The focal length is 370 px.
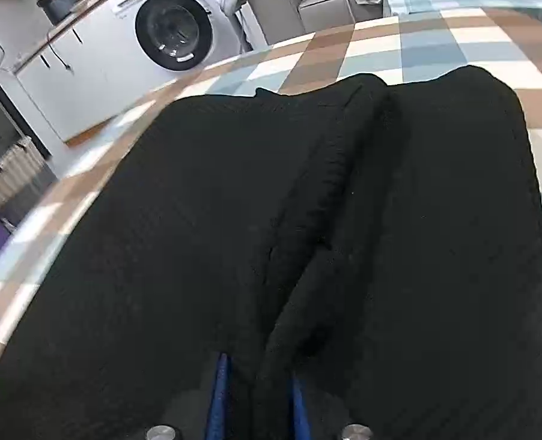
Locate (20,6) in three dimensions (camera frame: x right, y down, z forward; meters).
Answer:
(-2.114, -2.005, 2.247)

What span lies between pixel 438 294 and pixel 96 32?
2.541 meters

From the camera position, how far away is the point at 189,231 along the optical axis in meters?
0.185

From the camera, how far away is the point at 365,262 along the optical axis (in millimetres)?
142

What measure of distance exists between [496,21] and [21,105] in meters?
3.209

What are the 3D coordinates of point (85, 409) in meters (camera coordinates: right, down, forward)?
(-0.080, 0.079, 0.127)

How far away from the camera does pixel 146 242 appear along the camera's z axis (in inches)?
7.44

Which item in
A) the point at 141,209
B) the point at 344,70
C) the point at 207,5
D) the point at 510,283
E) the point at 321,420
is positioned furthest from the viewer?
the point at 207,5

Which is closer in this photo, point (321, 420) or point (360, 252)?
point (321, 420)

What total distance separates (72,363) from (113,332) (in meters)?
0.027

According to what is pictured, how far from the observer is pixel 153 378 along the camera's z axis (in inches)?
5.22

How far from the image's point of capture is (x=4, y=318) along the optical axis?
0.843 feet

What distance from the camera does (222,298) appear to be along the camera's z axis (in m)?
0.150

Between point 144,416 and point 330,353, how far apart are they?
7.6cm

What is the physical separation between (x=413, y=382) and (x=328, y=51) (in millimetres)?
427

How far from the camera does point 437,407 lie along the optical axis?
0.096 m

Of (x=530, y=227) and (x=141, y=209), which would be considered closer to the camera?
(x=530, y=227)

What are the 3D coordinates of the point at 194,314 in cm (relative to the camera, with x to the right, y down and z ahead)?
(-3.2, 4.0, 14.9)

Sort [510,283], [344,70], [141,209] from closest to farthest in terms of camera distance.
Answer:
1. [510,283]
2. [141,209]
3. [344,70]

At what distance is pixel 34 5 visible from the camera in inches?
91.71

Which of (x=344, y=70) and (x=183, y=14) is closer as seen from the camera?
(x=344, y=70)

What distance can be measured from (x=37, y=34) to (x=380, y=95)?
11.131 ft

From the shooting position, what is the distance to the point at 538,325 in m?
0.101
